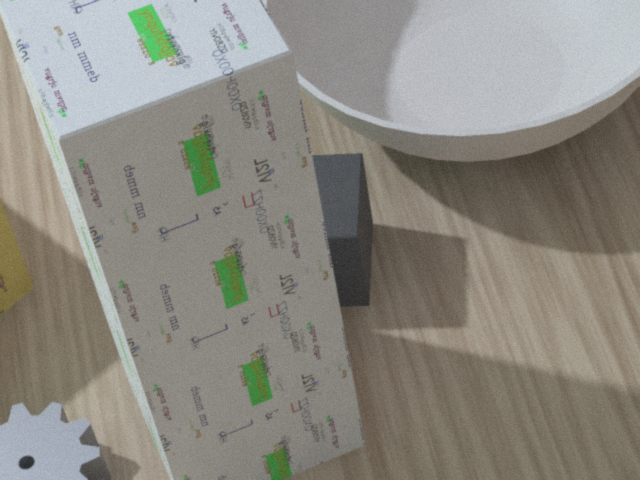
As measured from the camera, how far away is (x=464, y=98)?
2.442 ft

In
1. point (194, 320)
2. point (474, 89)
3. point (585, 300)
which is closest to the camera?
point (194, 320)

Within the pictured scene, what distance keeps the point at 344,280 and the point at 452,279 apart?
0.146 ft

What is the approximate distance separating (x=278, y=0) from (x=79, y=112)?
257 mm

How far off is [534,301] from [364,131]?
0.300 ft

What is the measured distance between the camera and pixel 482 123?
734 mm

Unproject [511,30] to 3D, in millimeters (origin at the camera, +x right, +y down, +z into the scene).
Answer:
(82, -90, 767)

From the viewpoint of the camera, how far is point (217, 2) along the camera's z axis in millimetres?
511

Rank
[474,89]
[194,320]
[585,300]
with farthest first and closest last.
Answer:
[474,89]
[585,300]
[194,320]

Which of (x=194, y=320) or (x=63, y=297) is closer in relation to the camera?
(x=194, y=320)

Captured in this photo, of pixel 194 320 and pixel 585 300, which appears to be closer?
pixel 194 320

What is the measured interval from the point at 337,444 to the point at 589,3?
23.8 centimetres

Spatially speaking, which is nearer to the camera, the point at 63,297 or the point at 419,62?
the point at 63,297

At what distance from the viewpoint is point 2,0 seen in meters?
0.523

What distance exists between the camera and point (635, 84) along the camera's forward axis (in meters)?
0.674

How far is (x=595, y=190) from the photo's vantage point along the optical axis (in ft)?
2.326

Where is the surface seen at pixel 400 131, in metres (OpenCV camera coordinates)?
(0.030, -0.040, 0.667)

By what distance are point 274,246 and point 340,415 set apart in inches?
3.89

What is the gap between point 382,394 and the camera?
65.8 centimetres

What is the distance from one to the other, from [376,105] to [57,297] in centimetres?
15.4

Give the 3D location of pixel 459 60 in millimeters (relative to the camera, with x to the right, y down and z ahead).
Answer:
(59, -76, 759)

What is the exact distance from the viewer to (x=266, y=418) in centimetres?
60.9

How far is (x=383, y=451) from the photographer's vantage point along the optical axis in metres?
0.642
